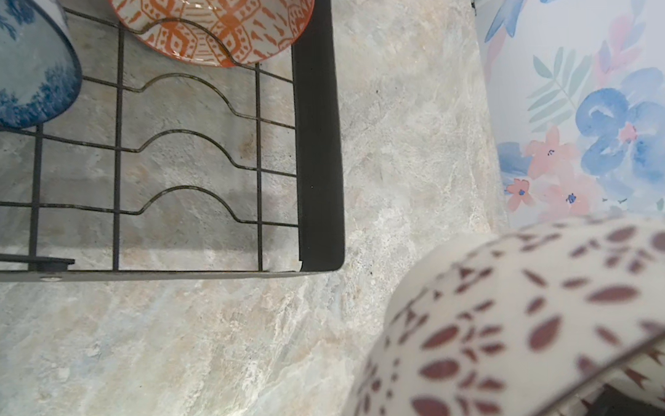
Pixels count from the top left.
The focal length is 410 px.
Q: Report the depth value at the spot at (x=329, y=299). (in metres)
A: 0.346
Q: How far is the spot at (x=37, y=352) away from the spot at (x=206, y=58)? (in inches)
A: 7.7
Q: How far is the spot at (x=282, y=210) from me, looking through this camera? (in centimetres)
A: 33.0
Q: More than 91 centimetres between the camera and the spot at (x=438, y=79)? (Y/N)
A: N
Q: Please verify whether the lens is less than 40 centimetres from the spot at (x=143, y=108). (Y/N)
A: Y
